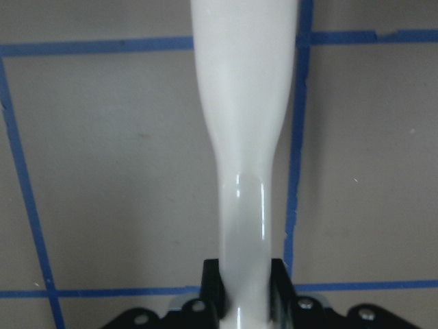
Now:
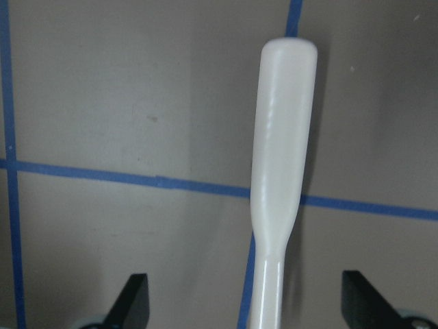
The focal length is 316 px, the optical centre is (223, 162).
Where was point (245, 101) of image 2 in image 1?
hidden
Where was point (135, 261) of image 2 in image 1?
out of view
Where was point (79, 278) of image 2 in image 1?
out of view
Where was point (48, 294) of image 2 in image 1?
out of view
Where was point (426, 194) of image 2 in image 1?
out of view
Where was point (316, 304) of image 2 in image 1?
out of view
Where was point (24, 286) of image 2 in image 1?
out of view
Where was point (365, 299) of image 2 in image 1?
on the gripper
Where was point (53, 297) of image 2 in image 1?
out of view
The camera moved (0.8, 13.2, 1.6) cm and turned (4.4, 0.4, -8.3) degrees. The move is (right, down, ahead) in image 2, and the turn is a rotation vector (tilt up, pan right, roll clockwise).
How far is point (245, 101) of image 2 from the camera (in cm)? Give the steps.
Match in image 1: hidden, so can't triangulate
Depth ≈ 27.2 cm
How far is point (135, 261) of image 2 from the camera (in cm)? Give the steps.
Match in image 1: out of view, so can't triangulate
Depth ≈ 31.6 cm
